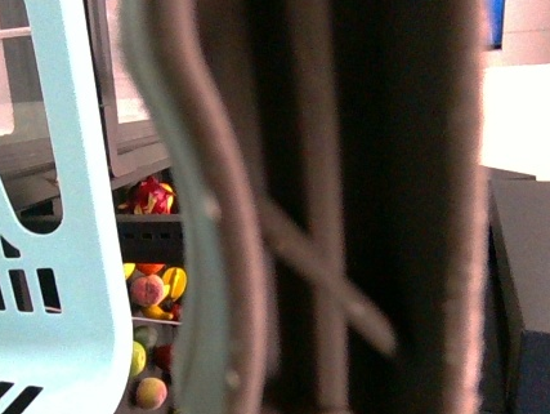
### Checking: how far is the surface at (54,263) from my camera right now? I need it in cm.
22.4 cm.

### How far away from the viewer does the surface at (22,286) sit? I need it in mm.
245 mm.

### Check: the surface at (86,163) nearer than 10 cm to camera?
No.

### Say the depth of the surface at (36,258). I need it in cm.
22.5 cm.

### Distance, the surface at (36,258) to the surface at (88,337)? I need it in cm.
4.4 cm.

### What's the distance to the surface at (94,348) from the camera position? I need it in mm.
229 mm.

